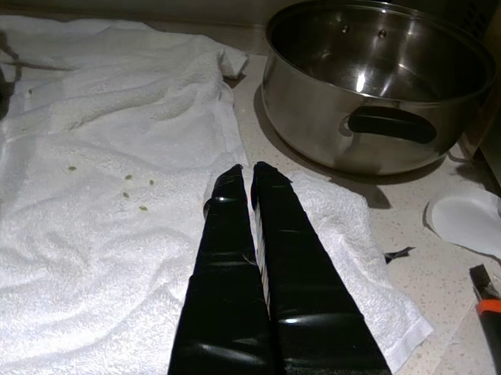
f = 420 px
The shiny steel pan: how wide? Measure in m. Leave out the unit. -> 0.23
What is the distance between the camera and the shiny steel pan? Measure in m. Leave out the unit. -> 0.58
